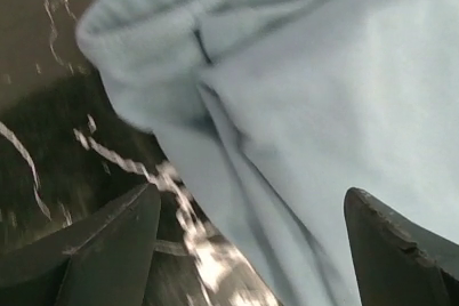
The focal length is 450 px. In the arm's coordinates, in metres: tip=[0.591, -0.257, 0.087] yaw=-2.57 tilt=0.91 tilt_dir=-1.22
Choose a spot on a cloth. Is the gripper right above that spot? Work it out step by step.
Cloth: pixel (399, 33)
Where the gripper would land: (221, 188)
Gap right in the image ≈ 0.068 m
Gap up in the image ≈ 0.067 m
Image right, in the arm's axes = (cos(yaw), sin(yaw)) = (cos(-2.57), sin(-2.57)) = (-0.841, -0.541)
Image up, in the arm's axes = (-sin(yaw), cos(yaw)) = (0.541, -0.841)
Move = gap right * image right + gap up * image up = 0.068 * (-0.841, -0.541) + 0.067 * (0.541, -0.841) = (-0.021, -0.093) m
New position = tip + move = (0.591, -0.257) + (-0.021, -0.093) = (0.570, -0.350) m
Distance to move = sqrt((-0.021)^2 + (-0.093)^2) = 0.095 m
Lined up (within 0.02 m)? 0.095 >= 0.02, so no
